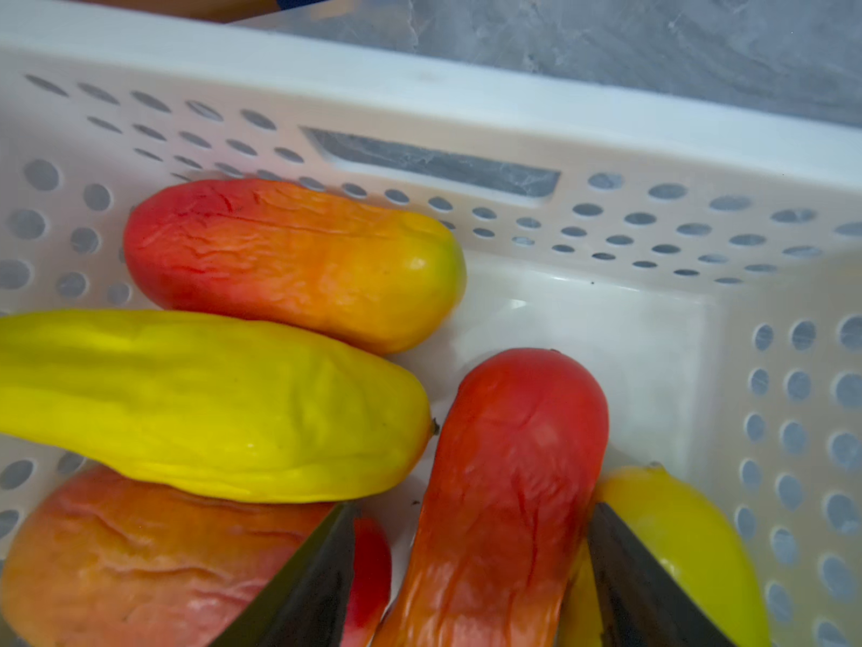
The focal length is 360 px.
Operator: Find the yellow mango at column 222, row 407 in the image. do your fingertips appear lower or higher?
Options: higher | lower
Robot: lower
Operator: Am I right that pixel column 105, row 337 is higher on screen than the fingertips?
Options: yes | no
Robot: yes
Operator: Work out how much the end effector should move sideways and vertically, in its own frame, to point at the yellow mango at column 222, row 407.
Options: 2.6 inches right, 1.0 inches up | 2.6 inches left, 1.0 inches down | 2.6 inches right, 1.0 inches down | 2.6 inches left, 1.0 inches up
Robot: 2.6 inches left, 1.0 inches up
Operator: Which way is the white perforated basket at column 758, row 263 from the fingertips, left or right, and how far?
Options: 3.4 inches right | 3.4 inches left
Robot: 3.4 inches right
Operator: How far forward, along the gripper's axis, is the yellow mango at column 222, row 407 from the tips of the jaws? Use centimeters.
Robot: 1.1 centimeters
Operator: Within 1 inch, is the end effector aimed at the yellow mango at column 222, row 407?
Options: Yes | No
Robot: No
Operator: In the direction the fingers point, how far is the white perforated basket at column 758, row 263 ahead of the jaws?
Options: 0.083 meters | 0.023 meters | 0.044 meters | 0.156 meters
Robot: 0.044 meters
